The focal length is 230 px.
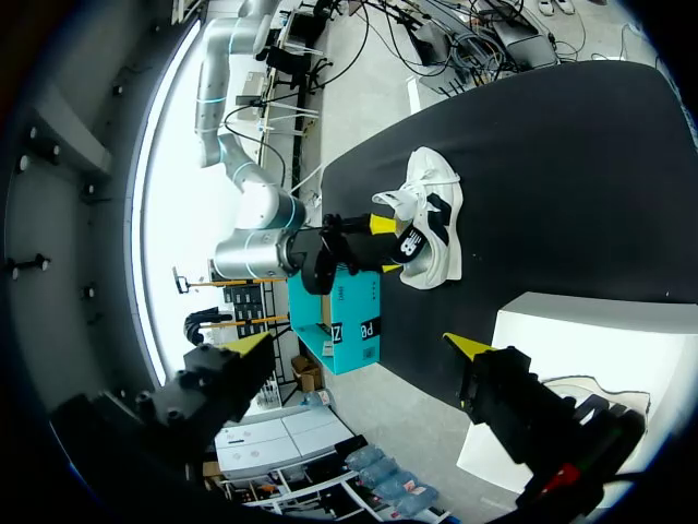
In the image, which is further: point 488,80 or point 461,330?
point 488,80

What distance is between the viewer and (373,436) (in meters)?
2.062

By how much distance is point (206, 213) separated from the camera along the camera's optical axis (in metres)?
2.638

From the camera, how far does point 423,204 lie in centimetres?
39.3

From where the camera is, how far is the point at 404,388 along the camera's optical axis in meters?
1.662

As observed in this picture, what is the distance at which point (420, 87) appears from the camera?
133.6 centimetres

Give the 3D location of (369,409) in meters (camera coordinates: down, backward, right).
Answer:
(1.725, -2.117, 0.131)

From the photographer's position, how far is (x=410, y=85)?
1.415 m

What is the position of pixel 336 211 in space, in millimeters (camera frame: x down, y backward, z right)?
(-160, -846, -78)

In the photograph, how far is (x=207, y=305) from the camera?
2.661 meters

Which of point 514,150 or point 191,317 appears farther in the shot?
point 191,317

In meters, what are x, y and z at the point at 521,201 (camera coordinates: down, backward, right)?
(-0.088, -0.306, 0.276)

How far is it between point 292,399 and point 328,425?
78.9 centimetres

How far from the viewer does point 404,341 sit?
0.571 meters

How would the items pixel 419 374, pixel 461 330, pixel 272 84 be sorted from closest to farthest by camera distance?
pixel 461 330 → pixel 419 374 → pixel 272 84

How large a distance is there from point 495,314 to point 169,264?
3.447 m

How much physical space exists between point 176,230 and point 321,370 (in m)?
2.933

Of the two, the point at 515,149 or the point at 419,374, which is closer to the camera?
the point at 515,149

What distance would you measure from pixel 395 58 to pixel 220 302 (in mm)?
3577

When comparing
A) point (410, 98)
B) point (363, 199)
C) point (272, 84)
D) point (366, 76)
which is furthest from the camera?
point (272, 84)

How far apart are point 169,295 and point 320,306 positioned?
9.265 feet

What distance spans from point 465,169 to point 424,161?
0.272ft

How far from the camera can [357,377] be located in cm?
229.3
